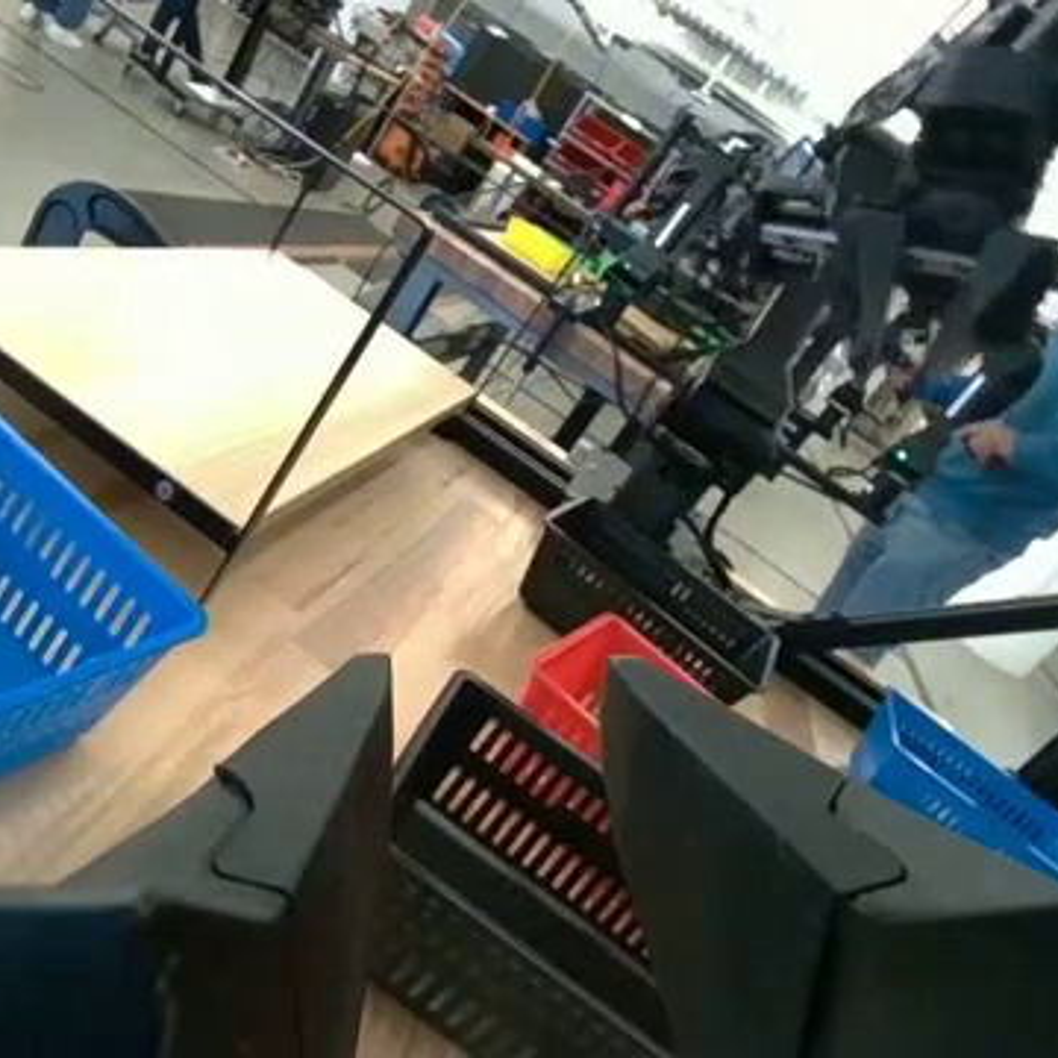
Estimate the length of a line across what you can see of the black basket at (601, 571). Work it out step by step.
True size: about 14.5 cm
Opposite edges: (542, 542), (752, 692)
Apparent size = sqrt((752 - 542)^2 + (692 - 542)^2) = 258 px
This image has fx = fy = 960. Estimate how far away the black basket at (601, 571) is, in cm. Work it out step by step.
Depth = focal length * true size / apparent size = 960 * 14.5 / 258 = 54.0 cm
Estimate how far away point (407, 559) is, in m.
0.547
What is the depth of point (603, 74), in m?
3.203
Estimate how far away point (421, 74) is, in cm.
342.6
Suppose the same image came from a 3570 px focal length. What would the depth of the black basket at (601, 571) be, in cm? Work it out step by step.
Depth = focal length * true size / apparent size = 3570 * 14.5 / 258 = 200.6 cm
